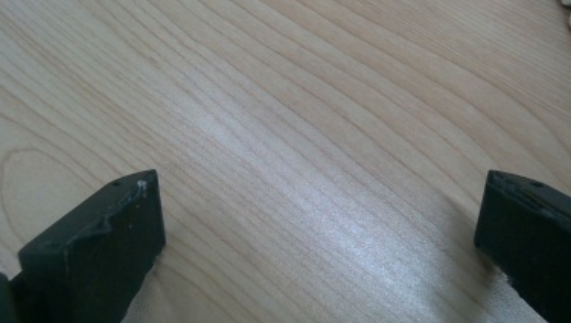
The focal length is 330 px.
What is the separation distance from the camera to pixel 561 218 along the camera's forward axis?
2.45 inches

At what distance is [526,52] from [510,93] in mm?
24

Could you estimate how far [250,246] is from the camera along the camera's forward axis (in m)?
0.10

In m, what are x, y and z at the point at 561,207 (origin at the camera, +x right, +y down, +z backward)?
(0.055, 0.009, -0.064)

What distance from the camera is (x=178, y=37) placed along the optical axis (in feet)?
0.46

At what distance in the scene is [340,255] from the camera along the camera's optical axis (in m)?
0.10

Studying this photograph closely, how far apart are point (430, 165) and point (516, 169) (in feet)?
0.10

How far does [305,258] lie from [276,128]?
0.05 meters

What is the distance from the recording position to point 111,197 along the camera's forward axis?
0.233 ft

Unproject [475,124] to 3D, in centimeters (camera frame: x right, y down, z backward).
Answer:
(6.8, -1.3, -11.7)

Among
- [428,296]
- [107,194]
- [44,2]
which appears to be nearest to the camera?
[107,194]

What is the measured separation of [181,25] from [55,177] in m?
0.08

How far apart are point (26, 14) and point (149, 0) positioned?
5.4cm

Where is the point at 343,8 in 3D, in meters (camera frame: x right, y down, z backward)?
(0.025, -0.067, -0.145)

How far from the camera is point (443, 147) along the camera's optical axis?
0.11 metres

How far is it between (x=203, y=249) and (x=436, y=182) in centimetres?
7.7

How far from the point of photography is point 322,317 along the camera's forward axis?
0.09m

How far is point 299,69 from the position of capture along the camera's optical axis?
13.0 centimetres

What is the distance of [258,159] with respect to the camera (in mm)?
113

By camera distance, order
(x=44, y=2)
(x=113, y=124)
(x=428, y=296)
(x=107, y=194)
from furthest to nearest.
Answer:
(x=44, y=2)
(x=113, y=124)
(x=428, y=296)
(x=107, y=194)

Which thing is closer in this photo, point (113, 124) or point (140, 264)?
point (140, 264)

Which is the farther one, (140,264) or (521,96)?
(521,96)
